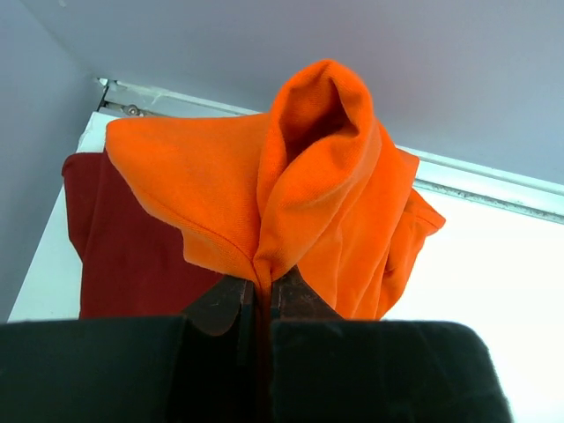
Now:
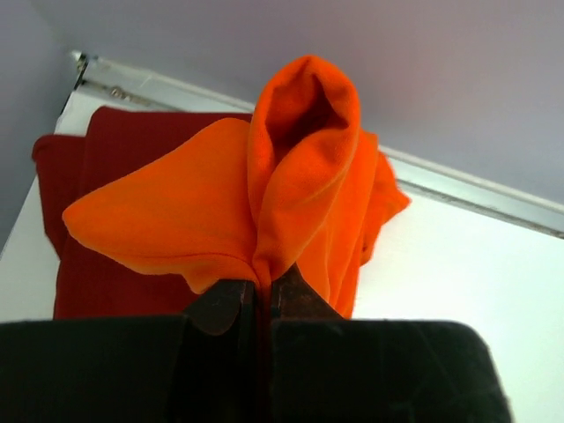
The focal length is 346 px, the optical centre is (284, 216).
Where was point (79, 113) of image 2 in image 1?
[99, 130]
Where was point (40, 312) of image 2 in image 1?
[67, 309]
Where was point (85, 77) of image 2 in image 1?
[106, 99]
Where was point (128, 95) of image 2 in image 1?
[142, 112]
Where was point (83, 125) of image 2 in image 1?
[101, 141]
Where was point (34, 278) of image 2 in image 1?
[62, 279]
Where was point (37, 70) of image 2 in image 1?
[65, 97]
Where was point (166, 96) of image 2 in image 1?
[176, 109]
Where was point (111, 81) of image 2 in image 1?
[127, 100]
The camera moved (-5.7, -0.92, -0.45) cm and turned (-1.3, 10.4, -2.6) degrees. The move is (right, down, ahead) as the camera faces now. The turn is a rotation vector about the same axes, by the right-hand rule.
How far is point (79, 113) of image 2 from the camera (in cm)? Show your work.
Same point in image 1: (99, 130)
Lens distortion: small
Corrected for the turn = (99, 130) rotated by (1.3, -10.4, 2.6) degrees = (12, 99)
Shift in x = 12 - 79 = -67 px
Pixels from centre = 12 - 284 = -272 px
Depth = (focal length × move right - pixels from centre × move ahead) / shift = (346 × (-5.7) - (-272) × (-0.45)) / (-67) = (-1972.2 - 122.4) / (-67) = -2094.6 / (-67) = 31.3 cm
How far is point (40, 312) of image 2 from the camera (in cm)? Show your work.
Same point in image 1: (67, 309)
Lens distortion: small
Corrected for the turn = (67, 309) rotated by (1.3, -10.4, 2.6) degrees = (-36, 301)
Shift in x = -36 - 40 = -76 px
Pixels from centre = -36 - 284 = -320 px
Depth = (focal length × move right - pixels from centre × move ahead) / shift = (346 × (-5.7) - (-320) × (-0.45)) / (-76) = (-1972.2 - 144) / (-76) = -2116.2 / (-76) = 27.8 cm
